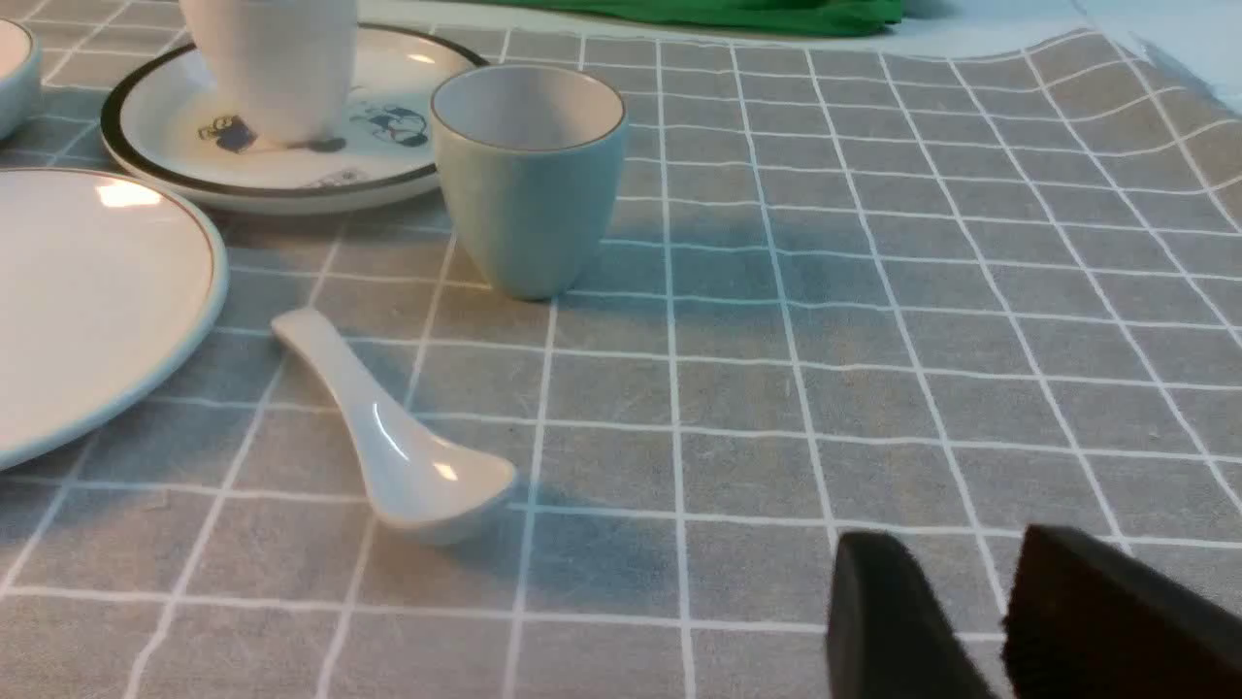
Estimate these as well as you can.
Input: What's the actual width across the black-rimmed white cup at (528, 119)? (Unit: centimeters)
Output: Maybe 6.7 cm.
